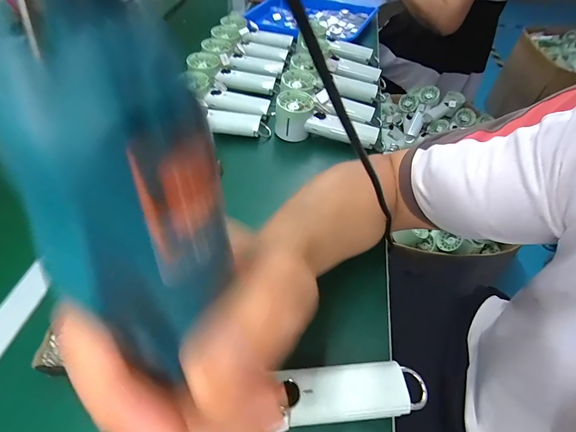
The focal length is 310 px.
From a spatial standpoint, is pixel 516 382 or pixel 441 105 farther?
pixel 441 105

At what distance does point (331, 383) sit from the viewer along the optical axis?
10.24 inches

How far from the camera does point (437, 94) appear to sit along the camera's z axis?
1.016 m

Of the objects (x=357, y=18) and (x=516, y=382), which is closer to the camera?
(x=516, y=382)

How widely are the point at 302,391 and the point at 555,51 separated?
6.267 feet

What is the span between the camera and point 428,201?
286 millimetres

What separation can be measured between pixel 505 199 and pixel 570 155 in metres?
0.052

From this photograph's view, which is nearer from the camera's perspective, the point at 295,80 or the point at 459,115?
the point at 295,80

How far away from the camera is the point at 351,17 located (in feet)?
2.933

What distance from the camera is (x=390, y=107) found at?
3.650ft

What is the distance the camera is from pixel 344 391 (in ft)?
0.842

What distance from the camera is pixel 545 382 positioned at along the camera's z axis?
0.259 m

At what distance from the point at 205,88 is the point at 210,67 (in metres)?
0.093

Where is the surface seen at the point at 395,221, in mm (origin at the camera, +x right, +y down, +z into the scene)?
(123, 6, 352)

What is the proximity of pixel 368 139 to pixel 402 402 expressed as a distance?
37.3 cm

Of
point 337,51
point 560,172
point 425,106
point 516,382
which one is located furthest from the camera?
point 425,106

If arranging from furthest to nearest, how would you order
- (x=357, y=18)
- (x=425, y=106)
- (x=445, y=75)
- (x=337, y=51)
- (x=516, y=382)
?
(x=445, y=75)
(x=425, y=106)
(x=357, y=18)
(x=337, y=51)
(x=516, y=382)

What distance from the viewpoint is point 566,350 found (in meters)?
0.236

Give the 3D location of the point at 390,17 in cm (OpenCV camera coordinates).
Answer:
(44.1, -85.7, 132.5)

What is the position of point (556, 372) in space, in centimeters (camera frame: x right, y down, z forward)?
(21.5, 12.5, 24.7)

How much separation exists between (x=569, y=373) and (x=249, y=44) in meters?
0.759

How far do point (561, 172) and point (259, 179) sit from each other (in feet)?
1.556

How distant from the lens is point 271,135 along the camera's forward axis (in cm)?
54.7
